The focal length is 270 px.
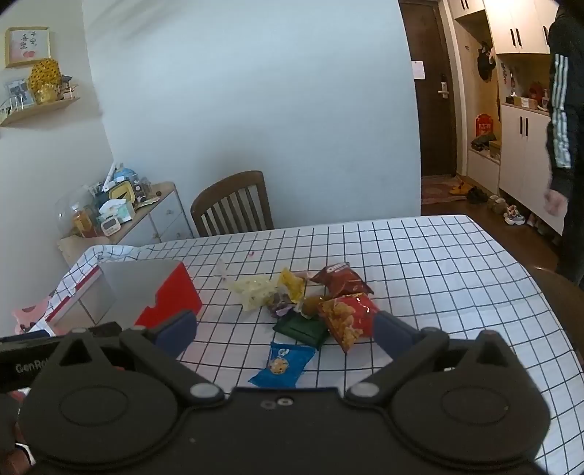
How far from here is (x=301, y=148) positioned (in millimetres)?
1225

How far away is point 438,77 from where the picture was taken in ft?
6.946

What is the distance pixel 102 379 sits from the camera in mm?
50

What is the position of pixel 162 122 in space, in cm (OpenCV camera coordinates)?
(-63.9, -64.6, 117.2)

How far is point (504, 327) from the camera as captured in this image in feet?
1.032

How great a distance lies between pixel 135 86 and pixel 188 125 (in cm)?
40.4

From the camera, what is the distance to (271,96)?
3.596 feet

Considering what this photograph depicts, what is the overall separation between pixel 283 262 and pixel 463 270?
384 millimetres

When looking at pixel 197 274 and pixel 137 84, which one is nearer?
pixel 197 274

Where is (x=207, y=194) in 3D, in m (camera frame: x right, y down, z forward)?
(-0.339, -0.231, 1.108)

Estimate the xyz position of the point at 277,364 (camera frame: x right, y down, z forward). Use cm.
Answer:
(-1.3, 15.0, 33.2)

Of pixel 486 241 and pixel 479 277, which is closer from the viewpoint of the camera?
pixel 479 277

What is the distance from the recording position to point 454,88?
6.944ft

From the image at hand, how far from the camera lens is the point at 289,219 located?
142.9 cm

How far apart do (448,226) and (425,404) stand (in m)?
0.658

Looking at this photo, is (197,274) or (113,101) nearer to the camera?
(197,274)

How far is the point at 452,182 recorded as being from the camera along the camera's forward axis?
2.550 m

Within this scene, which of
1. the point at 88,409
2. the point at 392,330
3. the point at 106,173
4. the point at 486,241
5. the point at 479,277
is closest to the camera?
the point at 88,409

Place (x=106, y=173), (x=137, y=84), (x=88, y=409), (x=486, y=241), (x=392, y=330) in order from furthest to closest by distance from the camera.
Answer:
(x=106, y=173) → (x=137, y=84) → (x=486, y=241) → (x=392, y=330) → (x=88, y=409)

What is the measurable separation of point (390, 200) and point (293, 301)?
105.9 centimetres

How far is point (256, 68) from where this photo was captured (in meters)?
1.027

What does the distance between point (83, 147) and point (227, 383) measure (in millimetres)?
1361

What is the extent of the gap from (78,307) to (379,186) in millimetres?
1326
